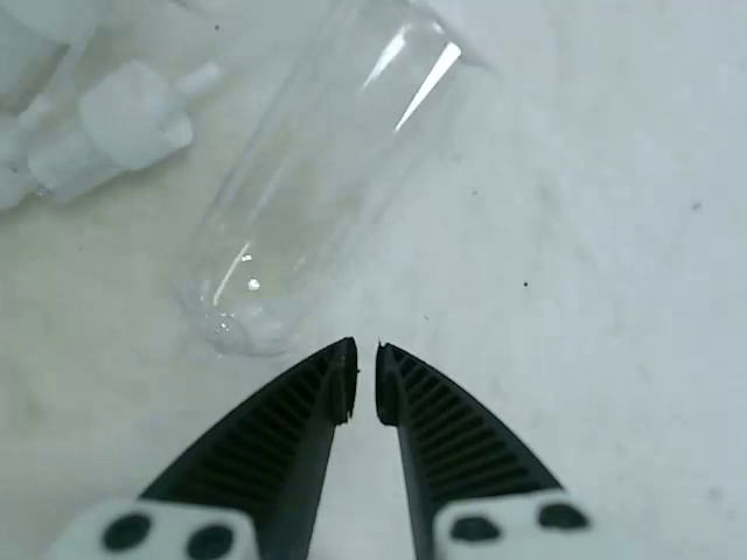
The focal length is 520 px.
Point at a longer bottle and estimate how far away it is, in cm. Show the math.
Pixel: (269, 244)
Edge pixels: (253, 136), (369, 209)
Span in pixels = sqrt((369 - 253)^2 + (209 - 136)^2) = 137 px
True span: about 3.9 cm
Depth = focal length * true span / span in pixels = 520 * 3.9 / 137 = 14.8 cm
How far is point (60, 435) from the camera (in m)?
0.20
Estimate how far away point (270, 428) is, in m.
0.10
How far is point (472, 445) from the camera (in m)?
0.10
